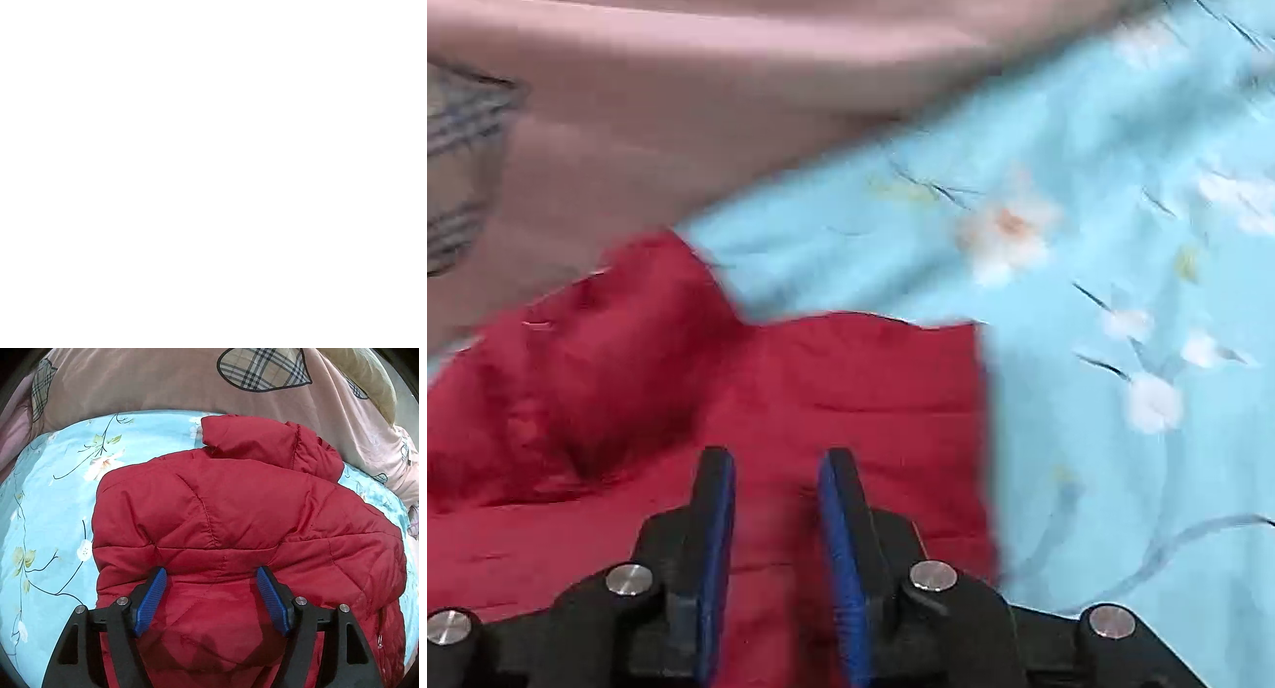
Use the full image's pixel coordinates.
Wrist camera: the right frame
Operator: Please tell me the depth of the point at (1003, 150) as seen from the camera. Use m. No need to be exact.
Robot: 0.30 meters.
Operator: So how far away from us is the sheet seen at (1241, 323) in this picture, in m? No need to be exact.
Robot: 0.20 meters.
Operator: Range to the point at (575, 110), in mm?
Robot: 299 millimeters.
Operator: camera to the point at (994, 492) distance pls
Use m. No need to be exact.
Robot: 0.22 meters.
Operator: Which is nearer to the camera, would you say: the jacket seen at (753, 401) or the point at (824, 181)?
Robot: The jacket seen at (753, 401).
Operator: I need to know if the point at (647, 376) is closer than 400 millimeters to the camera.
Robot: Yes.
